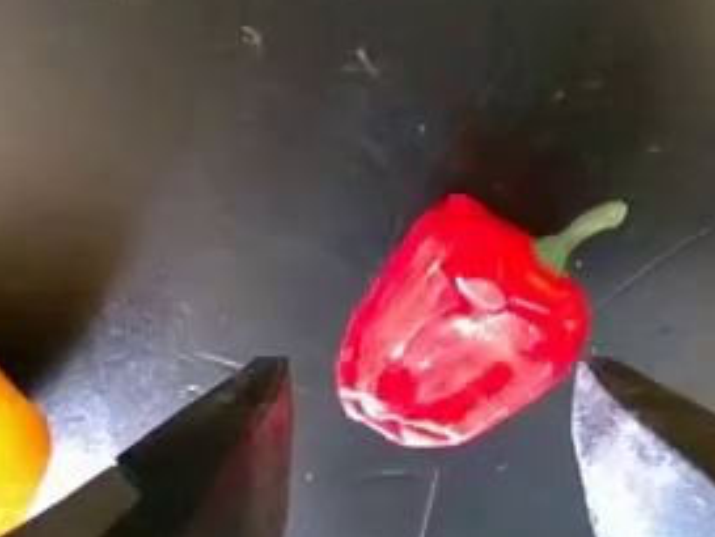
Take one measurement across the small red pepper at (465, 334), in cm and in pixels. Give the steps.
Real size ≈ 3.1 cm
Edge pixels: (431, 445), (501, 220)
Apparent size = √((501 - 431)² + (445 - 220)²) = 236 px
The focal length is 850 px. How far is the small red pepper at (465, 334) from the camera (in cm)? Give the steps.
Depth = focal length × real size / apparent size = 850 × 3.1 / 236 = 11.2 cm
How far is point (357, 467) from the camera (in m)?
0.144
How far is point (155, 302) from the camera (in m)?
0.140
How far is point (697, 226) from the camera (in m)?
0.116
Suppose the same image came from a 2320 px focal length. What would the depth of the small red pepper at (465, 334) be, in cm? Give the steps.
Depth = focal length × real size / apparent size = 2320 × 3.1 / 236 = 30.5 cm
